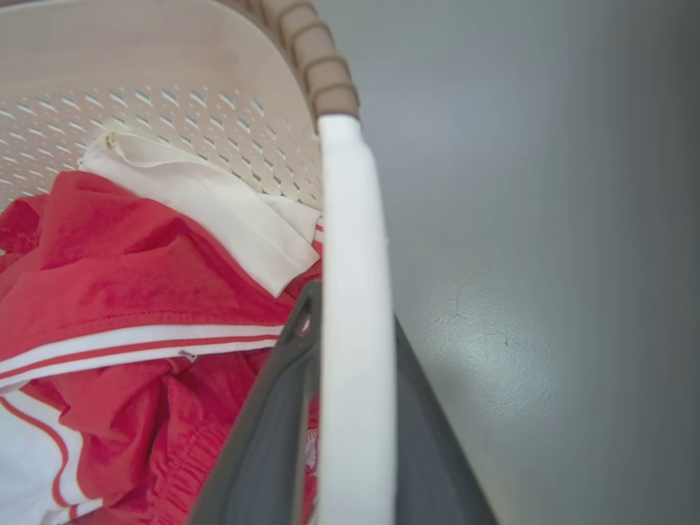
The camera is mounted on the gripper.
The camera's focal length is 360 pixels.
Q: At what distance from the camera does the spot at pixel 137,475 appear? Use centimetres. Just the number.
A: 15.8
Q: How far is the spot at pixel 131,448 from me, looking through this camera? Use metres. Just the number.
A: 0.157
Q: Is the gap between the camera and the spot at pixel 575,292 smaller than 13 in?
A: yes
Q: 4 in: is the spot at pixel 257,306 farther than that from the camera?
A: yes
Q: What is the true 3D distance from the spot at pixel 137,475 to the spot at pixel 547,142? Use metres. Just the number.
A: 0.272
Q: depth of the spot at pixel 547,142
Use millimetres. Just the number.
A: 203
